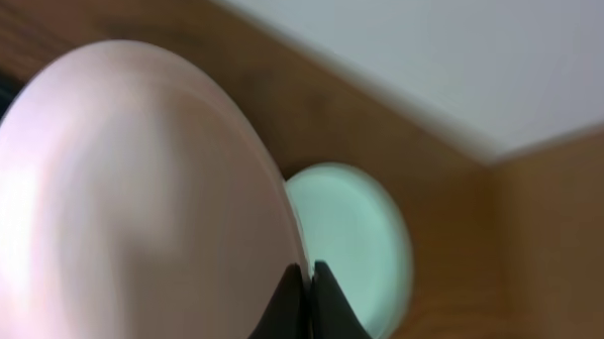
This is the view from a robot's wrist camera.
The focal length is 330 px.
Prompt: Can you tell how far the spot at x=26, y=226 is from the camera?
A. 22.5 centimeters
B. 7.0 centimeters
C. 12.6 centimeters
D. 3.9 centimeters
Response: C

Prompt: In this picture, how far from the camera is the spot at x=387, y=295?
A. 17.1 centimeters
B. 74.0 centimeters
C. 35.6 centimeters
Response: C

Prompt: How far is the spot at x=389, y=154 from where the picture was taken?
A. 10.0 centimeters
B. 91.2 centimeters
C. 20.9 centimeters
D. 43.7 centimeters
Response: D

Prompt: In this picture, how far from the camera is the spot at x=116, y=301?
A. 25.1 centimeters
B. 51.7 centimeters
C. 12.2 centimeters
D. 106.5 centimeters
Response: C

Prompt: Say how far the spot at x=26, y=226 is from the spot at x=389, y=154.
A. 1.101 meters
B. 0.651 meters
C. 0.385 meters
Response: C

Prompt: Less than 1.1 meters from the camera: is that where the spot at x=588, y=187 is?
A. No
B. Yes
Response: B

